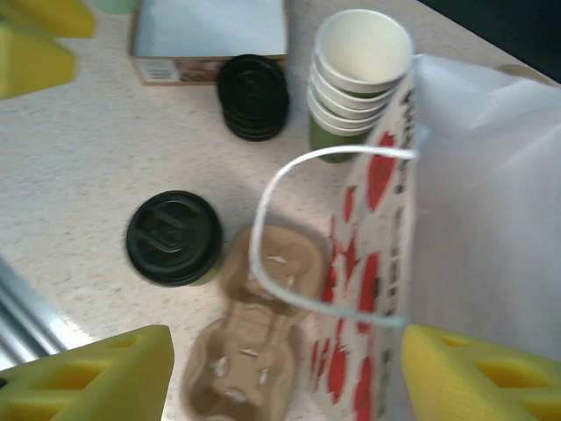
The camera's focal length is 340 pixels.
Taking min over x of the image's centre point and the lid at <173, 232>, which would be picked, the centre or the object?
the object

Would pulling the lid at <173, 232> to the left bring it closer to the centre of the photo?
no

